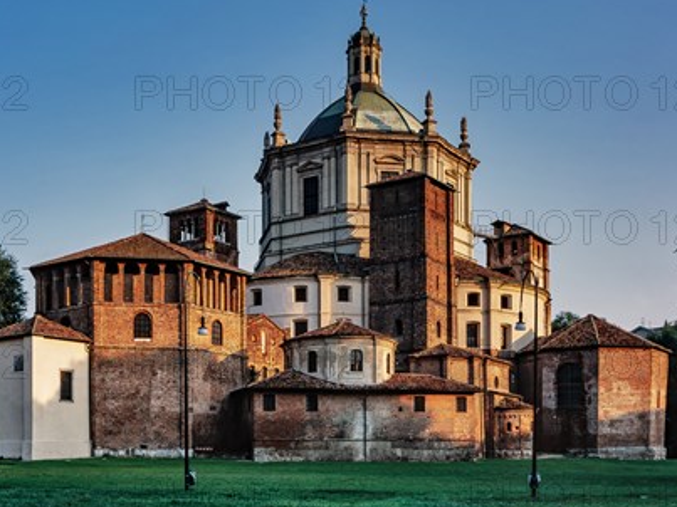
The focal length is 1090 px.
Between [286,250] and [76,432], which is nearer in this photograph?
[76,432]

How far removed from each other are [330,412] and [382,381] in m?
3.05

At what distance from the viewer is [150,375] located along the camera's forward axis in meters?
51.1

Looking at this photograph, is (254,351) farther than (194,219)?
No

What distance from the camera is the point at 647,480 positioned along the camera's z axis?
3371 centimetres

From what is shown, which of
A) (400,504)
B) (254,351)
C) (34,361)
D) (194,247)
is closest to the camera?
(400,504)

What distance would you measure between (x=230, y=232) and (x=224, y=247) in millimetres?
1623

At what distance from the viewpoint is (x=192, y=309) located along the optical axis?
52.1m

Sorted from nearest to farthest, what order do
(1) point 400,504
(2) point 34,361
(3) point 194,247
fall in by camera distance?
1. (1) point 400,504
2. (2) point 34,361
3. (3) point 194,247

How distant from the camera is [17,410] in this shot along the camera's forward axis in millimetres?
48019

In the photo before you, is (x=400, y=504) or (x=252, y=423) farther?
(x=252, y=423)

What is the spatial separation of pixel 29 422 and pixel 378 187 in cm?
2416

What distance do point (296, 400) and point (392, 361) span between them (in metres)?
5.97

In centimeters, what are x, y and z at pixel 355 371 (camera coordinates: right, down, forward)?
(78, 551, 5078)

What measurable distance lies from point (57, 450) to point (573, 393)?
27.4 m

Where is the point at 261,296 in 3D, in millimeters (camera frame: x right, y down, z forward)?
(-4520, 2505, 63718)

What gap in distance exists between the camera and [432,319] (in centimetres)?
5920

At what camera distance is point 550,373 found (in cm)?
5988

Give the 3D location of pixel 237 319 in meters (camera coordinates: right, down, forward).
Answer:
(-5.14, 3.38, 55.52)

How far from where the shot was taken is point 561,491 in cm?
2788

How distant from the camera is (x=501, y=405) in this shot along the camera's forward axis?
54981 millimetres

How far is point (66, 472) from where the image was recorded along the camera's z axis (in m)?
34.8

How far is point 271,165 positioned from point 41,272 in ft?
68.7
